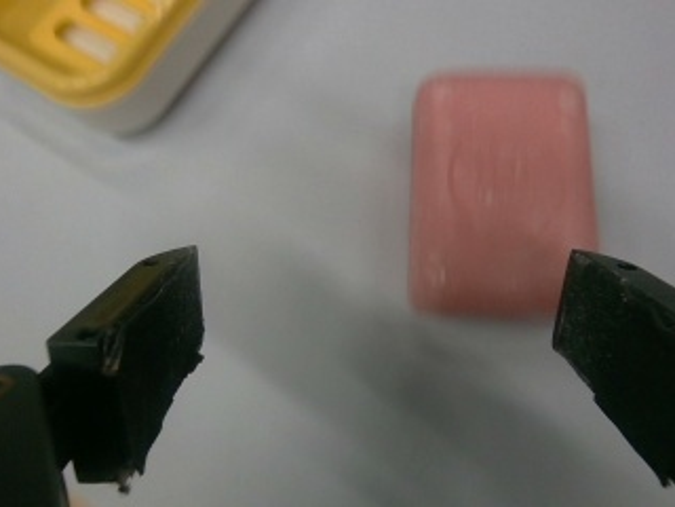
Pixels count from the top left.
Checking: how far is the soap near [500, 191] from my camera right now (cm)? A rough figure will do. 13 centimeters
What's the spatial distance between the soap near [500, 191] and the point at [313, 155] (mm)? 73 millimeters
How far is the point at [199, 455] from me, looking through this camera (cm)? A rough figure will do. 15 centimeters
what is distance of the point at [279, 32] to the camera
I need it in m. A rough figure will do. 0.19 meters
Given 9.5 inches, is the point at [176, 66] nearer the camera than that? Yes
